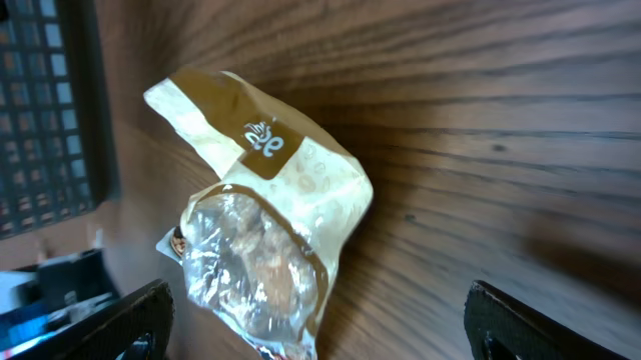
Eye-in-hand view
Query: Figure out whether the spot at <264, 335> or the spot at <560, 303> is nearer the camera.
Result: The spot at <560, 303>.
Query: Figure out whether the spot at <116, 45> or the spot at <436, 53> is nearer the camera.
Result: The spot at <436, 53>.
Query: Figure out whether the spot at <333, 317> or the spot at <516, 125> is nearer the camera.
Result: The spot at <516, 125>.
Query: Between the spot at <158, 226> and the spot at <333, 317>, what's the distance (centimeters)? No need to be exact.
Result: Approximately 30 cm.
Query: how far between the spot at <560, 303> and the spot at <116, 45>
(in centimeters) No need to be exact.
Result: Approximately 49 cm.
Query: depth from camera for the spot at <158, 226>
(in centimeters) No need to be exact.
Result: Approximately 40 cm.
